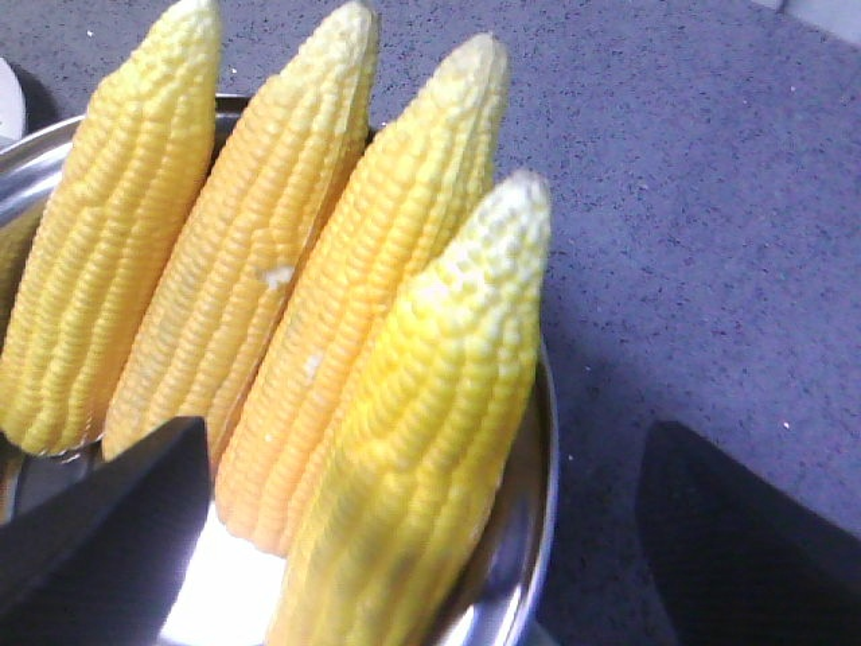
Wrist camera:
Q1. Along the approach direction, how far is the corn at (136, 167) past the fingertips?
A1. 113 mm

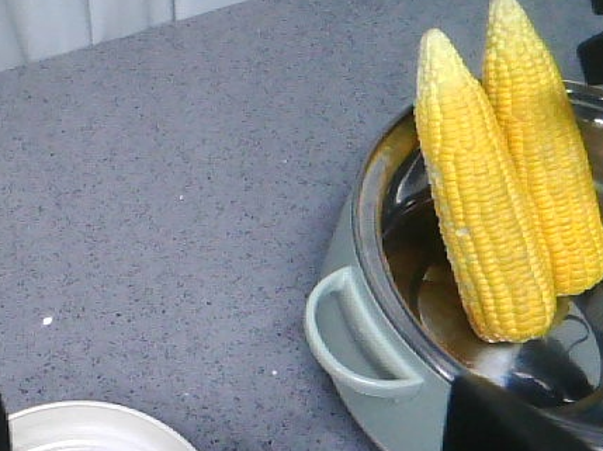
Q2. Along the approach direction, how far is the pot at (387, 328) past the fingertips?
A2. 204 mm

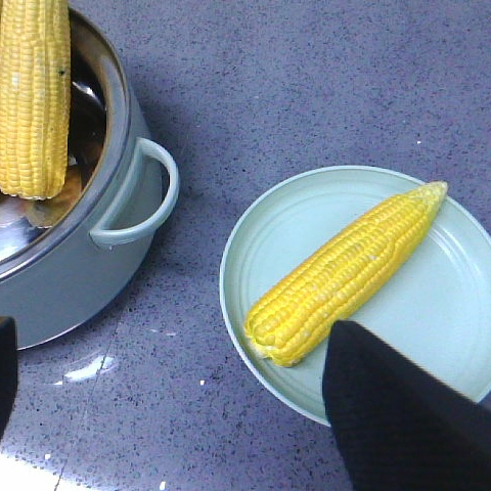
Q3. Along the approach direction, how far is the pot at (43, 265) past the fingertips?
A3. 164 mm

